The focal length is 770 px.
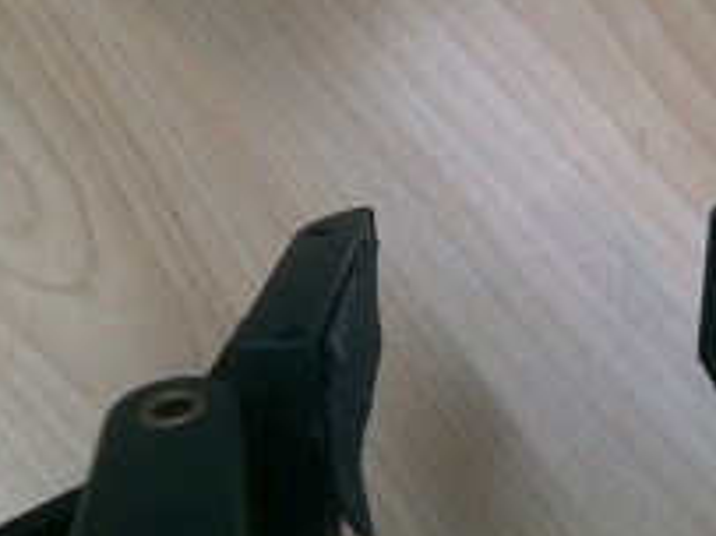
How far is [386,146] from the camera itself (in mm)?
149

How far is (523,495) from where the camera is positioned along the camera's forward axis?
136 mm

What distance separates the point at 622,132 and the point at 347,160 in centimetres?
5.9

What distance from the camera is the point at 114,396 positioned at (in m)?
0.13

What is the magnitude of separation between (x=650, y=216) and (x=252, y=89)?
8.4 centimetres

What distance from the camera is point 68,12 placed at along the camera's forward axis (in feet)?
0.49

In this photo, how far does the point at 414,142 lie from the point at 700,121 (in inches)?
2.54

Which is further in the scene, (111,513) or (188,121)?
(188,121)

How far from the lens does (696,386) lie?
0.471ft

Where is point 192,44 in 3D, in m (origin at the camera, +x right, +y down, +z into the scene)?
(-0.031, -0.043, 0.150)

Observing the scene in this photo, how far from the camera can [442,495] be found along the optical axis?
0.442 ft

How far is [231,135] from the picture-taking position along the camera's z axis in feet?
0.48

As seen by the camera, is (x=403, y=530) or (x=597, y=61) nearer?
(x=403, y=530)

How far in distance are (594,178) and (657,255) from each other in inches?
0.81

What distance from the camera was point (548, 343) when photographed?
5.62 inches

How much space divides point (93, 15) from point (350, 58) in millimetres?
48

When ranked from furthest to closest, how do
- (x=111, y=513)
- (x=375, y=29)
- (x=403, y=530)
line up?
(x=375, y=29) → (x=403, y=530) → (x=111, y=513)

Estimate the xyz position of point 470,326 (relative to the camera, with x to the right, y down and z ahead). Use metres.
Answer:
(0.021, 0.011, 0.142)

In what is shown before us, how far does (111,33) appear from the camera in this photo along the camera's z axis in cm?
14.9

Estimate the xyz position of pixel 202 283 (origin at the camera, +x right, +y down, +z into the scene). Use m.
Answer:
(-0.026, 0.002, 0.140)

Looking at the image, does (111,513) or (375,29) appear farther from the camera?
(375,29)

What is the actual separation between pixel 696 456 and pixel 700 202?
0.05 m

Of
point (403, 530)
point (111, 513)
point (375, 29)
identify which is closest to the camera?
point (111, 513)
